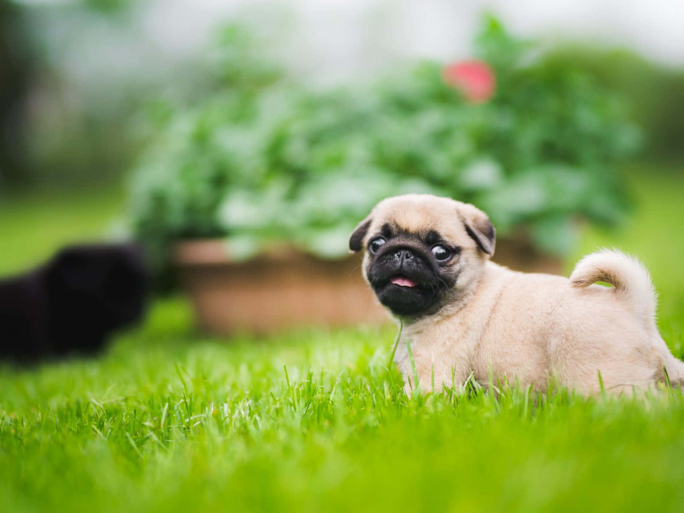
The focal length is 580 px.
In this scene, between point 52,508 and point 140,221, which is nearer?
point 52,508

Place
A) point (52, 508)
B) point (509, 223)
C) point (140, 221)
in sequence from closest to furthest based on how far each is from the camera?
1. point (52, 508)
2. point (509, 223)
3. point (140, 221)

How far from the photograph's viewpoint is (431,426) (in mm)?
1733

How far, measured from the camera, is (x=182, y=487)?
4.83 feet

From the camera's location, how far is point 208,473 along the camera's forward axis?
61.5 inches

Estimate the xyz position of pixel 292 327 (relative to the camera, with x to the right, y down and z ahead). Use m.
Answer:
(-0.36, 0.52, 4.26)

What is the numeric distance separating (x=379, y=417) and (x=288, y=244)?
228 cm

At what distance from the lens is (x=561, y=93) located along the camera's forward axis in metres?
4.64

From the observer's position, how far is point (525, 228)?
3.96 m

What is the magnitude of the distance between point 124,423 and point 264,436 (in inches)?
25.5

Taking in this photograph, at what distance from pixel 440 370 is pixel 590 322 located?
1.83 ft

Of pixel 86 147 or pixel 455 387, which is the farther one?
pixel 86 147

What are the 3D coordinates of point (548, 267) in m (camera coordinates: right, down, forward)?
(1.47, 0.08, 4.06)

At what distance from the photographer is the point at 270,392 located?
2291 millimetres

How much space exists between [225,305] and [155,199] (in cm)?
111

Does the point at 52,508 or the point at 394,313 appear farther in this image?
the point at 394,313

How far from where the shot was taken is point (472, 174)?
13.0ft

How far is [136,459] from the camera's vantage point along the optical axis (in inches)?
71.7

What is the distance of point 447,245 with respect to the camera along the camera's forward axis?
84.7 inches

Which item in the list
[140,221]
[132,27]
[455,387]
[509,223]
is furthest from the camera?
[132,27]

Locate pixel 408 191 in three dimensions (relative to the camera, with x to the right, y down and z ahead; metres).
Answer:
(0.43, -0.42, 3.73)

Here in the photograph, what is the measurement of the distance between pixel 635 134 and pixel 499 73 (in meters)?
1.18

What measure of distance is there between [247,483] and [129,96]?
19.5m
